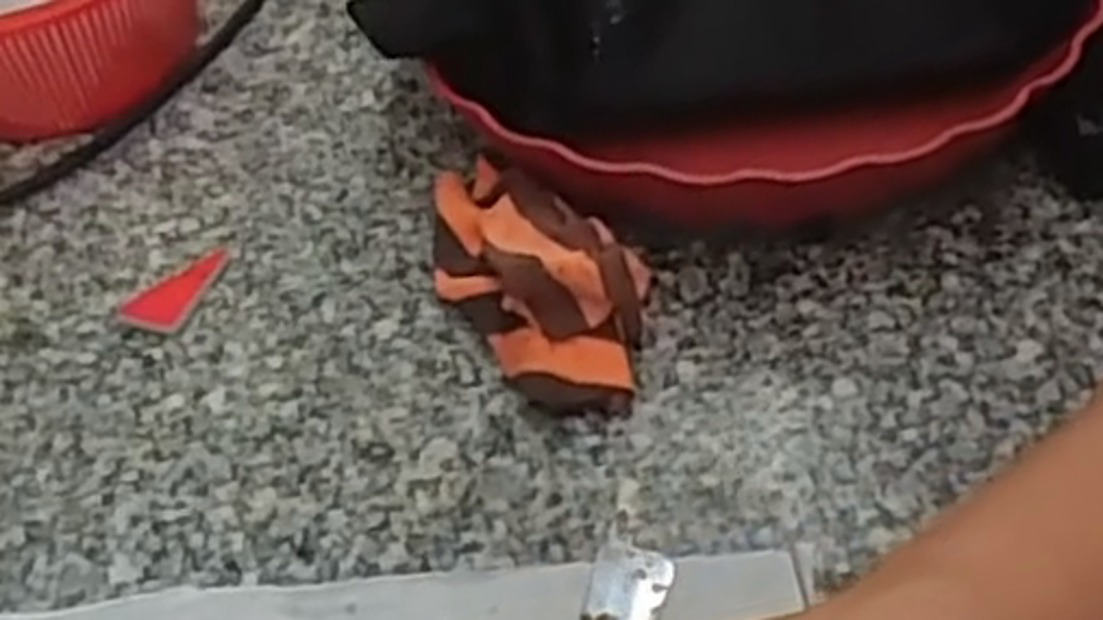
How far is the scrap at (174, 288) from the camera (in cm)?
48.5
